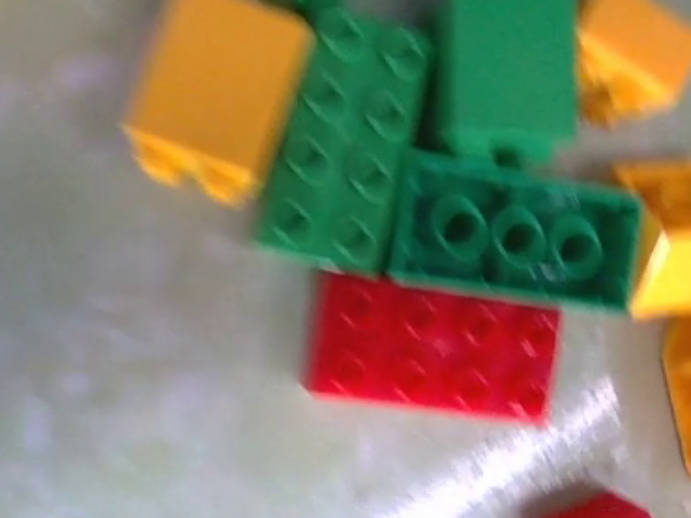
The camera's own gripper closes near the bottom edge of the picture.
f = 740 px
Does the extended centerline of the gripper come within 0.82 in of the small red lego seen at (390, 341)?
no

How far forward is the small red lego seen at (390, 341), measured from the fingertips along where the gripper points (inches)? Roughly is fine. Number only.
3

